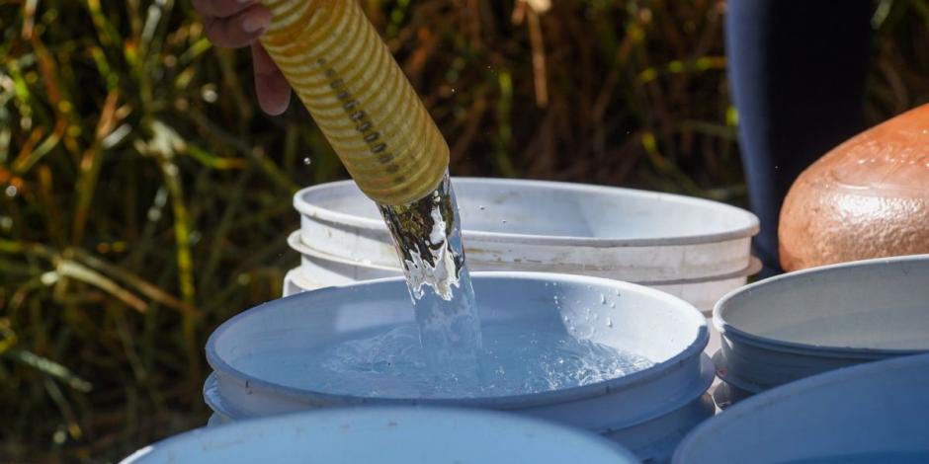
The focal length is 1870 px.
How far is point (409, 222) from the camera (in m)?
1.082
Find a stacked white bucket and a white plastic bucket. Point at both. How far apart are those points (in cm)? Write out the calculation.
Stacked white bucket: at (541, 237), depth ≈ 122.3 cm
White plastic bucket: at (371, 271), depth ≈ 129.4 cm
Gap across the image ≈ 11.8 cm
Depth gap = 129.4 - 122.3 = 7.1 cm
Straight-line distance = √(gap across the image² + depth gap²) = √(11.8² + 7.1²) = 13.8 cm
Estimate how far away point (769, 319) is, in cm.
110.5
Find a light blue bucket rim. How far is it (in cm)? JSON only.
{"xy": [657, 414], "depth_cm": 96.2}
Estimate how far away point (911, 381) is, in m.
0.930
